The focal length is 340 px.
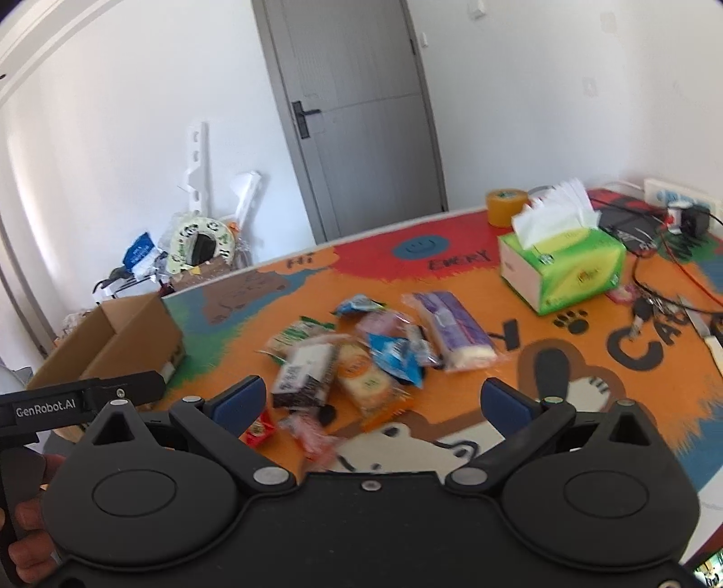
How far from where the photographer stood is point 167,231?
1.586 metres

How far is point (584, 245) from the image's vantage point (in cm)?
31.0

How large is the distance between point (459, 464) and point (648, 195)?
65.0cm

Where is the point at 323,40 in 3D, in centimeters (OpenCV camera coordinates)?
(-26.4, -144.5, 147.0)

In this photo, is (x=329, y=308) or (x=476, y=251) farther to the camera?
(x=476, y=251)

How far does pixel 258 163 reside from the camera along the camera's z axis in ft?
5.765

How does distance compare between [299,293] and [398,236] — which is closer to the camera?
[299,293]

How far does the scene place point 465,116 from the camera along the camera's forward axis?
136.7cm

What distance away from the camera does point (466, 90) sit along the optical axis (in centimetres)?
125.2

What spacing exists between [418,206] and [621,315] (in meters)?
1.856

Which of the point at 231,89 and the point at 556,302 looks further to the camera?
the point at 231,89

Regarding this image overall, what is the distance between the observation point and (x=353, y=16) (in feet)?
4.649

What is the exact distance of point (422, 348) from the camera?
12.07 inches

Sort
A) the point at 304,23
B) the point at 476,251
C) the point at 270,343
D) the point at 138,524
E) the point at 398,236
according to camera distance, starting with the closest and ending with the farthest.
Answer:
1. the point at 138,524
2. the point at 270,343
3. the point at 476,251
4. the point at 398,236
5. the point at 304,23

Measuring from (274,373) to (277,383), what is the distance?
0.210ft

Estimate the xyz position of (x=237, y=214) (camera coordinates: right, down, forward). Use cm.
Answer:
(-76.8, -48.4, 179.6)

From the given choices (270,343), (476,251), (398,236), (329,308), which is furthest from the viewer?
(398,236)

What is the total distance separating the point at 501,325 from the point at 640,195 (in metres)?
0.554

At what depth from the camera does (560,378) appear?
25.7cm

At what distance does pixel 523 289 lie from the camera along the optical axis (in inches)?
13.81

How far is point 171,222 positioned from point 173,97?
2.517 ft

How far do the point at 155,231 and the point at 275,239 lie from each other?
0.818 meters

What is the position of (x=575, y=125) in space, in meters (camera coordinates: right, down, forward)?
(0.558, -0.475, 0.713)
